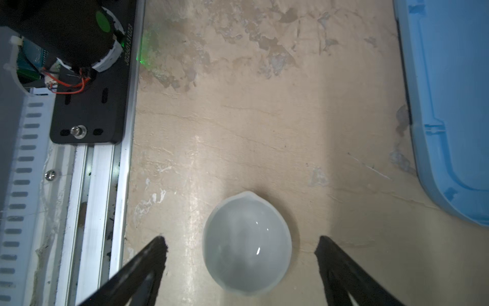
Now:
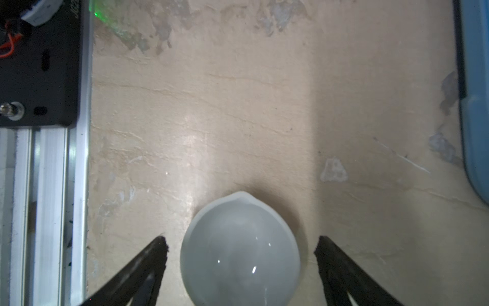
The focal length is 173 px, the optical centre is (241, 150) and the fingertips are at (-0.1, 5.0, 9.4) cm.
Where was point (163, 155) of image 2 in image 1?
[188, 165]
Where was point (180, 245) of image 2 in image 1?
[200, 235]
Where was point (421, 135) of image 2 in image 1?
[383, 151]
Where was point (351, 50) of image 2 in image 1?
[329, 89]
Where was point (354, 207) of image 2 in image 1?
[334, 206]
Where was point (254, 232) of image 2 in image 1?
[258, 223]
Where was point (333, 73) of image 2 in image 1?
[315, 105]
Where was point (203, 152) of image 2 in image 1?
[218, 163]
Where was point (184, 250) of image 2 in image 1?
[203, 236]
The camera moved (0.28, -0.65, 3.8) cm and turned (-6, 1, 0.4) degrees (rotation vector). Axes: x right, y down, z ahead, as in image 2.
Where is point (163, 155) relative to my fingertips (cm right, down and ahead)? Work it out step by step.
Match in image 1: (188, 165)
Lens distortion: small
Corrected for the turn = (188, 165) rotated by (6, -1, -0.4) degrees = (185, 147)
Shift in x = 185 - 163 = 22 px
Pixels from centre = 185 - 241 = -56 px
Depth = (focal length × move right - pixels from centre × move ahead) / shift = (173 × 0.28 - (-56) × 3.8) / 22 = (48.44 - (-212.8)) / 22 = 261.24 / 22 = 11.9 cm
Right of the camera = (x - centre x) × depth / focal length = (163 - 241) × 11.9 / 173 = -5.4 cm
Down from the camera = (y - centre y) × depth / focal length = (155 - 150) × 11.9 / 173 = 0.3 cm
Offset = (right, down, depth) - fingertips = (-5.4, 0.3, 11.9) - (-0.1, 5.0, 9.4) = (-5.3, -4.7, 2.5) cm
Would the fingertips close on that exact spot? no
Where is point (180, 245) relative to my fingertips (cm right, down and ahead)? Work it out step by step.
Match in image 1: (200, 235)
Lens distortion: small
Corrected for the turn = (200, 235) rotated by (6, -1, -0.4) degrees = (199, 214)
Shift in y = 214 - 245 = -31 px
Pixels from centre = 214 - 150 = 64 px
Depth = (focal length × move down - pixels from centre × move ahead) / shift = (173 × (-0.65) - 64 × 3.8) / (-31) = (-112.45 - 243.2) / (-31) = -355.65 / (-31) = 11.5 cm
Right of the camera ≈ -4.1 cm
Down from the camera ≈ 5.9 cm
Offset = (right, down, depth) - fingertips = (-4.1, 5.9, 11.5) - (-0.1, 5.0, 9.4) = (-4.0, 0.9, 2.1) cm
Would the fingertips close on that exact spot? no
